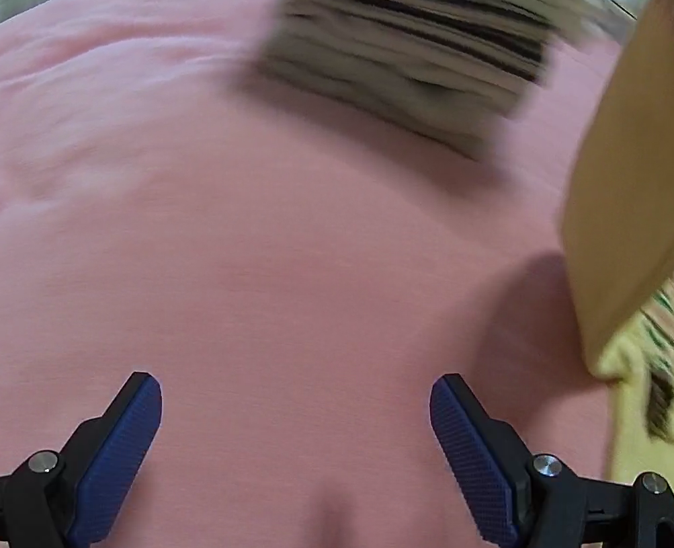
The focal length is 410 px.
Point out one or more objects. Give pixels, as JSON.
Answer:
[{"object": "garment", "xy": [656, 179]}]

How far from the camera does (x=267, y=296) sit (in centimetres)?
20.9

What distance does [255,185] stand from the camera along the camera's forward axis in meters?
0.247

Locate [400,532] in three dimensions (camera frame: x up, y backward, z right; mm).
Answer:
(-117, -161, 32)

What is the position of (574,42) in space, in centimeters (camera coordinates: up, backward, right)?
(18.0, -25.0, 19.4)

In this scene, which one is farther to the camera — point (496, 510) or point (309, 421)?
point (309, 421)

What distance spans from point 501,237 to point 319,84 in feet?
0.653

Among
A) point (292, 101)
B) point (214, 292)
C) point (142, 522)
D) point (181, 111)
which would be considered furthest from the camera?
point (292, 101)

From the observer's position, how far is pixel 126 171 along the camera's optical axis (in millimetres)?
225

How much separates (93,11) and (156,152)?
10.02 inches

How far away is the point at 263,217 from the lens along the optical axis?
23.5cm

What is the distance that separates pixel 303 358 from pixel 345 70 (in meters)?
0.250

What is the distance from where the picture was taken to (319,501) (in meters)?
0.161

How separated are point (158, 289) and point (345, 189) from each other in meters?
0.137

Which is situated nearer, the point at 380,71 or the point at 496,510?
the point at 496,510

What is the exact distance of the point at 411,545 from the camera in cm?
15.9

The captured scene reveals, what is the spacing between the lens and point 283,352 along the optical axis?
0.195 meters

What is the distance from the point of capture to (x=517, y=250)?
29.3cm
